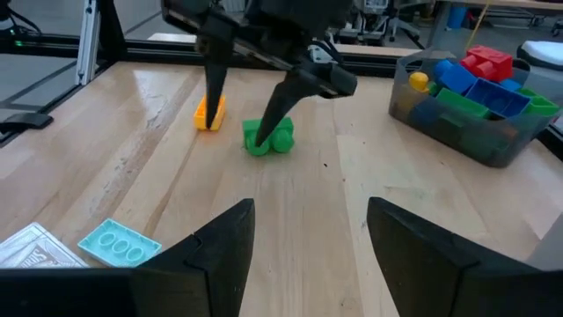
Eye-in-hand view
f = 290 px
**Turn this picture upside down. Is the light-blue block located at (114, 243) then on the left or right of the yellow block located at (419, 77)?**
right

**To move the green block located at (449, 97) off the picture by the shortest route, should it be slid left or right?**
right

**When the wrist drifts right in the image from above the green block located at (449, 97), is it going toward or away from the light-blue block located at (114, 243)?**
away from

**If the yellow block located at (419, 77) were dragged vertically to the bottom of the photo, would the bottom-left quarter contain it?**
no

